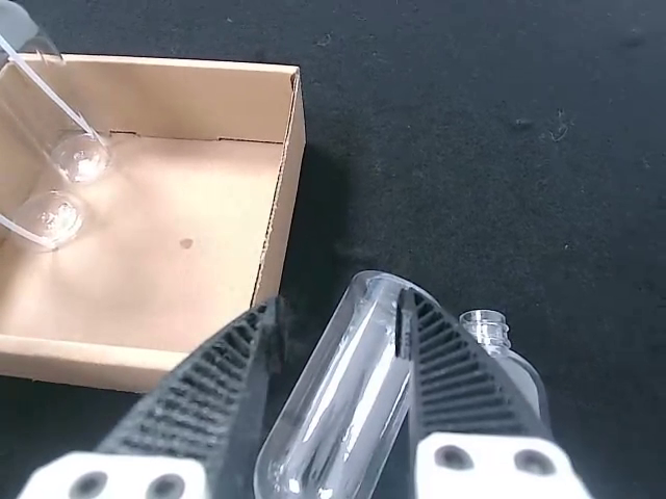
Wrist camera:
Which of pixel <635, 135> or pixel <309, 388> is the shorter distance from the camera?
Pixel <309, 388>

Estimate how far from the lens pixel <516, 289> is. In millimeters, please.
Approximately 221 millimeters

What's the camera's distance to pixel <659, 336> (millimeters)?
Approximately 206 millimeters

Estimate the true distance between pixel <343, 470> and pixel <527, 298>. In millimeters, please.
Approximately 113 millimeters

